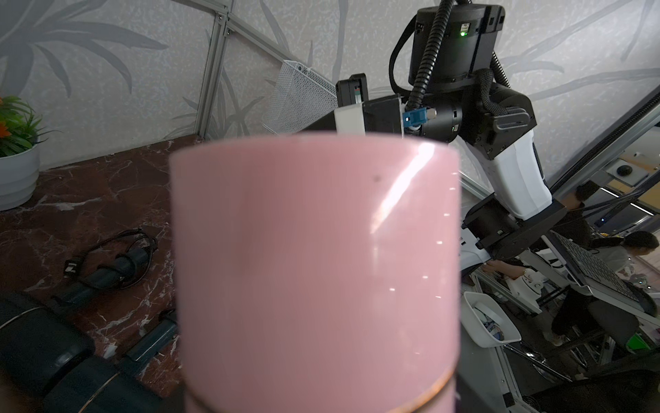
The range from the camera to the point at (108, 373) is 0.285 metres.
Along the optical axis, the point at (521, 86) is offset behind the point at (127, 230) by 0.092 metres.
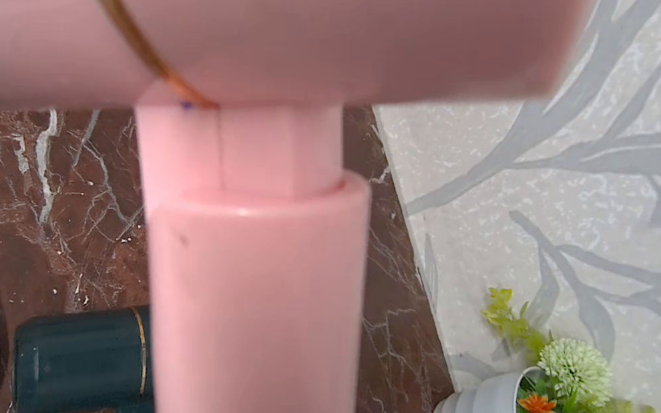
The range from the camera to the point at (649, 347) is 0.504 metres.
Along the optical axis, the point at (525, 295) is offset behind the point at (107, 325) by 0.288 metres.
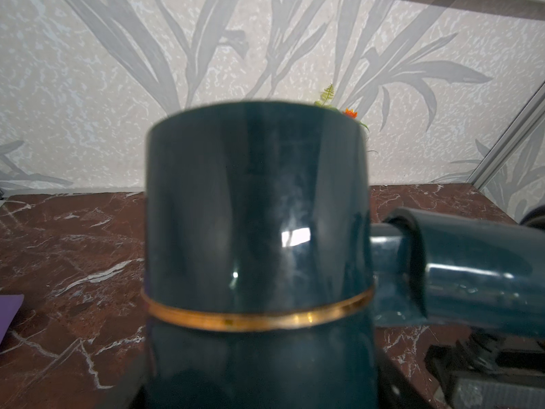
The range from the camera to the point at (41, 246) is 0.370 metres.
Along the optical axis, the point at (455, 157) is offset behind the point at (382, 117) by 0.119 metres.
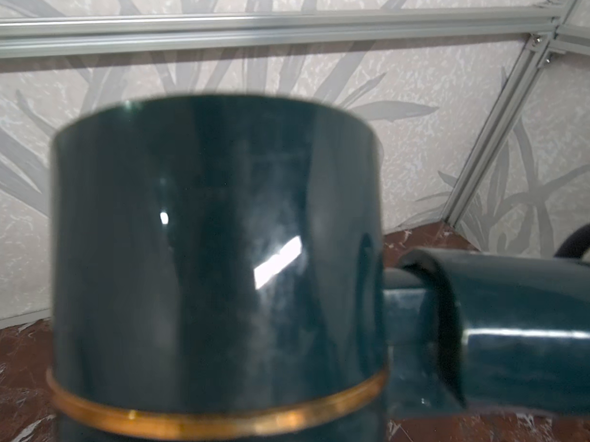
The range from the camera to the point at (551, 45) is 0.654 metres.
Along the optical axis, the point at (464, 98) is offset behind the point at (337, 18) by 0.247 metres.
